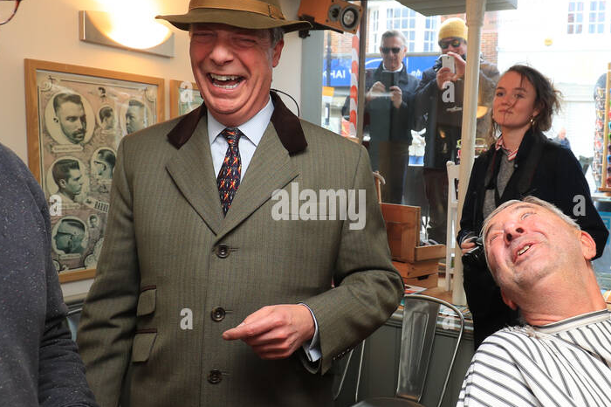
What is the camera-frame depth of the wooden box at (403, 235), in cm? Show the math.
Opposite edges: (400, 204), (400, 261)
True span parallel to the image plane ≈ 33.4 cm
Span in pixels = 261 − 204 = 57 px
Focal length ≈ 630 px
Depth = focal length × true span ÷ span in pixels = 630 × 33.4 ÷ 57 = 369.2 cm
